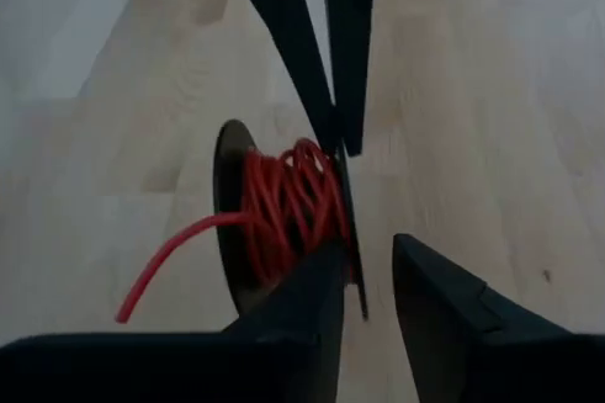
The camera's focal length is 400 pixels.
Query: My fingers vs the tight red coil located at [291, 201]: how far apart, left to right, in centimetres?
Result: Left 2.2 cm
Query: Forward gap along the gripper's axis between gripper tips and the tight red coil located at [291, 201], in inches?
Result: 0.5 in
